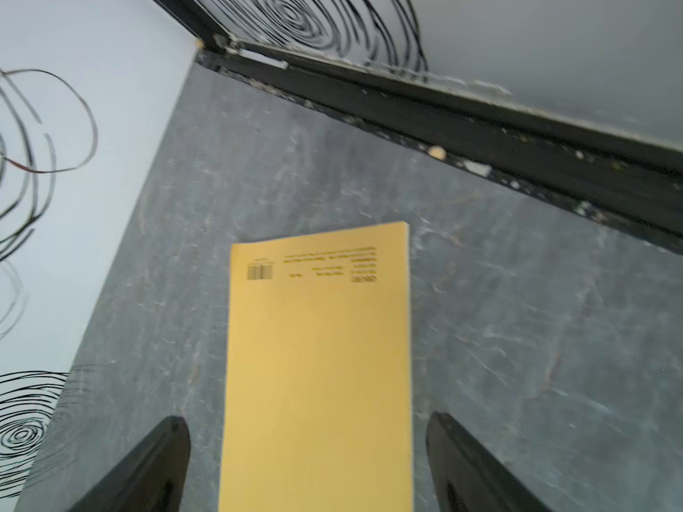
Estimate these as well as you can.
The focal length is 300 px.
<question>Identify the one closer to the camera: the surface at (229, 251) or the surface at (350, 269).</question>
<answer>surface at (350, 269)</answer>
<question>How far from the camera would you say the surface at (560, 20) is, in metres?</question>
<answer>0.16</answer>
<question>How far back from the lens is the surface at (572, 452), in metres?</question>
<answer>0.17</answer>
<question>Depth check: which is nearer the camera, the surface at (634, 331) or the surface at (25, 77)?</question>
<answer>surface at (634, 331)</answer>
